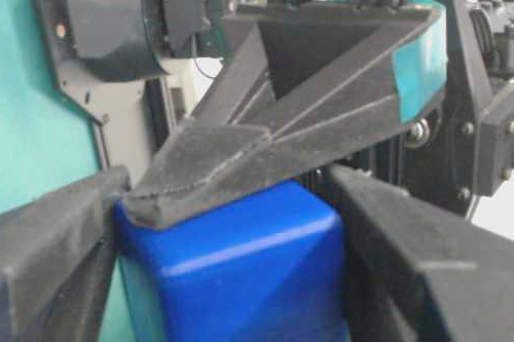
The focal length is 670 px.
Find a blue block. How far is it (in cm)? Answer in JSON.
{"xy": [235, 290], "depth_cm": 12.3}
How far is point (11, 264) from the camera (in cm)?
9.3
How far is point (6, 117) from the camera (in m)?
0.49
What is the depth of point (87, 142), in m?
0.58
